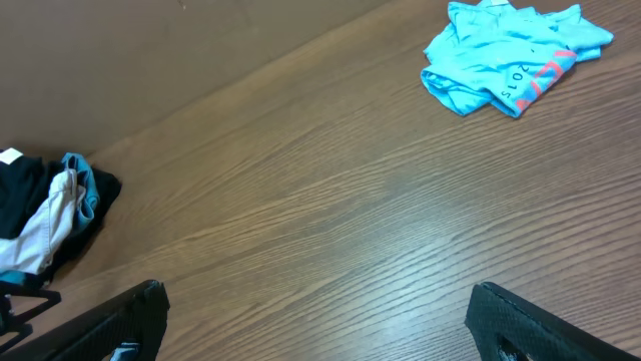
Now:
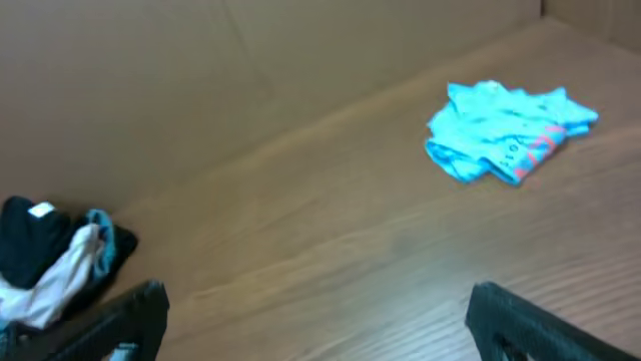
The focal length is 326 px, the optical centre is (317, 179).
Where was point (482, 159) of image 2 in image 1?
[482, 90]
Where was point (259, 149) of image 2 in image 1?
[241, 82]
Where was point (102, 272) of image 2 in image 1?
[87, 217]
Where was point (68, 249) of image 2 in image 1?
[47, 197]
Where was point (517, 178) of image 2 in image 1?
[518, 110]
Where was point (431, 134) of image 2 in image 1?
[427, 62]
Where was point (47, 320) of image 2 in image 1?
[39, 266]
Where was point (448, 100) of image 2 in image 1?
[448, 22]
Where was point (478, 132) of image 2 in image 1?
[480, 59]
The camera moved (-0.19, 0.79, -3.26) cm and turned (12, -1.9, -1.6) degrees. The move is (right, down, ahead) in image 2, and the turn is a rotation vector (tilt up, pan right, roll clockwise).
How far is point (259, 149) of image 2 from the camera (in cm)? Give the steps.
Match in image 1: (241, 82)
Lens distortion: small
Corrected for the turn = (241, 82) rotated by (-12, 1.9, 1.6) degrees = (257, 152)
Shift in y = 152 - 149 = 3 px, too small to triangulate
Estimated depth ≈ 85.9 cm
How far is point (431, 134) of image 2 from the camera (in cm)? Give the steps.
Match in image 1: (427, 62)
Lens distortion: small
Corrected for the turn = (427, 62) rotated by (-12, 1.9, 1.6) degrees = (436, 137)
Shift in x = 436 - 431 = 5 px, too small to triangulate
Estimated depth ≈ 65.3 cm
